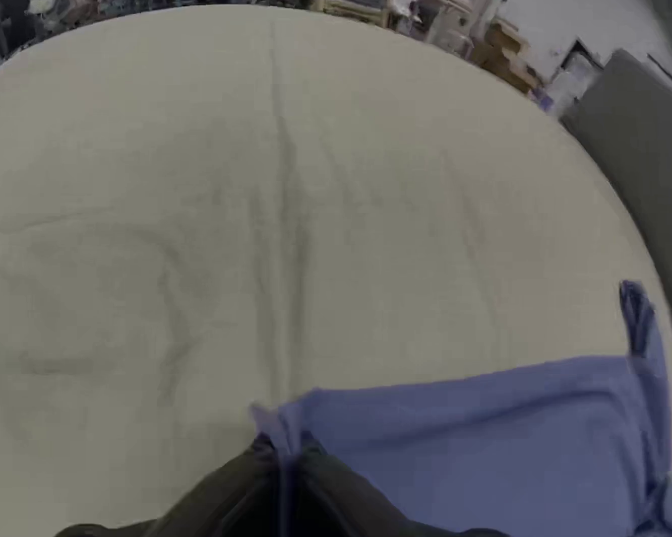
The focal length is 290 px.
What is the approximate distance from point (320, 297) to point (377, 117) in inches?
8.14

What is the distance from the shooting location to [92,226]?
0.120 m

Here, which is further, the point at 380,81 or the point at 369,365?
the point at 380,81

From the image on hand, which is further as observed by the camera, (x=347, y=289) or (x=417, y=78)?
(x=417, y=78)

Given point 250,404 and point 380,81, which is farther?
point 380,81

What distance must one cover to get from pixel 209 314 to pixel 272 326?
29 millimetres

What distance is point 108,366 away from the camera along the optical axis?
0.091m

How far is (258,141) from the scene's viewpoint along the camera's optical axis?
0.188 meters

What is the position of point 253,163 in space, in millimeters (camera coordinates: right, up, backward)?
(-51, 69, -174)

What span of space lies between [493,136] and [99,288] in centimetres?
45.4

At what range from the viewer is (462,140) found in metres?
0.292

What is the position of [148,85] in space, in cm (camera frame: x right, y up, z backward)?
(-17.4, 19.5, -21.1)

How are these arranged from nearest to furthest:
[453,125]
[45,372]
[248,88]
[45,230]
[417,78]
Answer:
[45,372] < [45,230] < [248,88] < [453,125] < [417,78]

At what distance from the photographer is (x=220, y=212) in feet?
0.481

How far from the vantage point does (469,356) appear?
0.144 metres

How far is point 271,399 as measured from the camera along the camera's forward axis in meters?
0.107

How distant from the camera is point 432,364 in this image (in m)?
0.135

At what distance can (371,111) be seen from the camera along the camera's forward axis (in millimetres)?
260

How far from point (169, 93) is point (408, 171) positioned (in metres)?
0.222

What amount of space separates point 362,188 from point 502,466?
7.17 inches

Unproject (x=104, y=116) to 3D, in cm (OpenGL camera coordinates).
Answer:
(-19.1, 14.5, -17.3)

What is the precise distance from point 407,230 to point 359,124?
12.2cm

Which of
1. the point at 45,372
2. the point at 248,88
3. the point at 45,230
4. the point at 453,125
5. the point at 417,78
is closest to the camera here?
the point at 45,372
